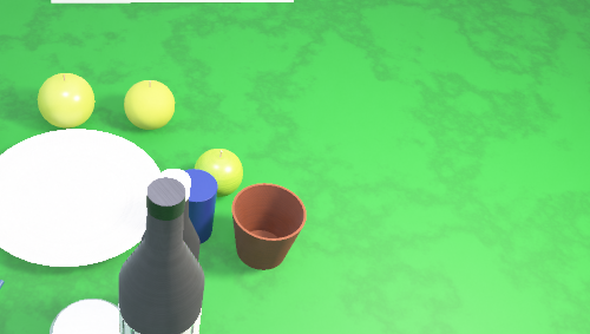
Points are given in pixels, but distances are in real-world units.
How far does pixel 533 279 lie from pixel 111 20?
772 mm

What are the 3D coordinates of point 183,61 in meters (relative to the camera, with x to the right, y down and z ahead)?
(-0.181, -0.170, 1.133)

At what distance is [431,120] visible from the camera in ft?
3.697

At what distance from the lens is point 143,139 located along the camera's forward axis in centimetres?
99.4

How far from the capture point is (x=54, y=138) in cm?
94.6

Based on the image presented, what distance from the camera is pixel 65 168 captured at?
927mm

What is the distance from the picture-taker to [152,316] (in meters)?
0.590

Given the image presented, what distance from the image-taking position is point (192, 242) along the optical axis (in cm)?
68.9

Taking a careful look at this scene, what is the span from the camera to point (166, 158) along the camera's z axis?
0.976 m

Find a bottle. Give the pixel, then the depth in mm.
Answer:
(159, 307), 585 mm

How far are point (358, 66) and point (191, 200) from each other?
48.6 centimetres

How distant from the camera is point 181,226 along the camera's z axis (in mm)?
555

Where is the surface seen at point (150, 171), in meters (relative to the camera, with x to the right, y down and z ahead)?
(-0.193, 0.006, 0.932)

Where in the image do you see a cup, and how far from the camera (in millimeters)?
(268,221), 900 millimeters
